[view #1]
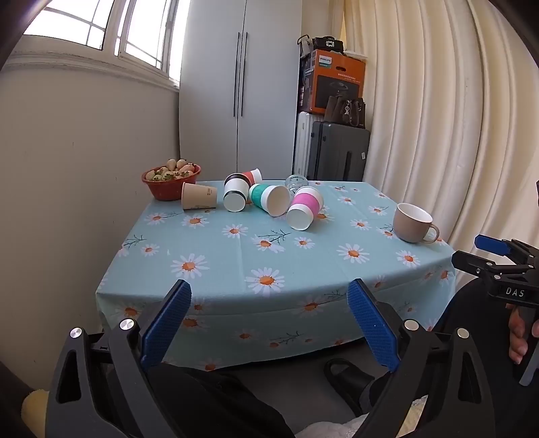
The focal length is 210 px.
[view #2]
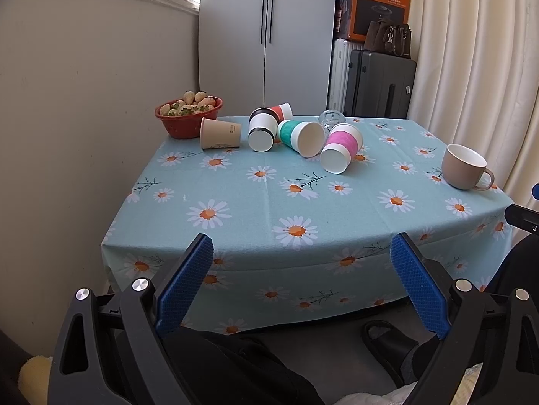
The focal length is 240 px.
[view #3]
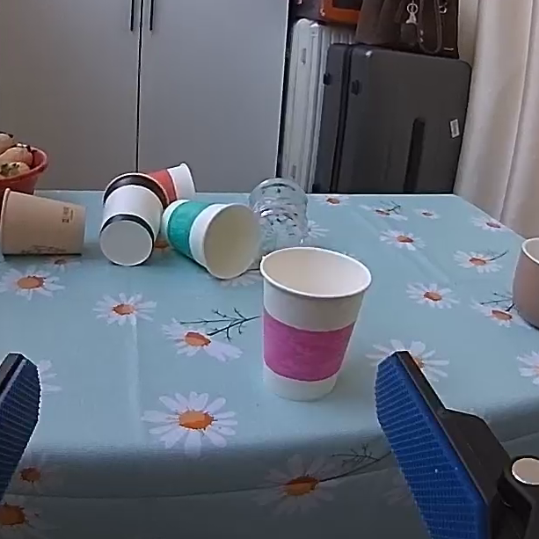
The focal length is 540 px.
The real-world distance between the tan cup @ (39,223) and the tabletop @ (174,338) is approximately 0.20m.
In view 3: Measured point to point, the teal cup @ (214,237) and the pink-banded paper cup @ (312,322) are 0.20m apart.
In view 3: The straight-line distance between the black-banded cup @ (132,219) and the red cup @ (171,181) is 0.12m.
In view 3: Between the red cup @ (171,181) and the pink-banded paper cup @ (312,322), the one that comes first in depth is the pink-banded paper cup.
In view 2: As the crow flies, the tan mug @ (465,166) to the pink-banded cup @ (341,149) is 0.25m.
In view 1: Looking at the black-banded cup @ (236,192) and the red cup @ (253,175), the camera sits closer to the black-banded cup.
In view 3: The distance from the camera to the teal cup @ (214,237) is 0.52m.
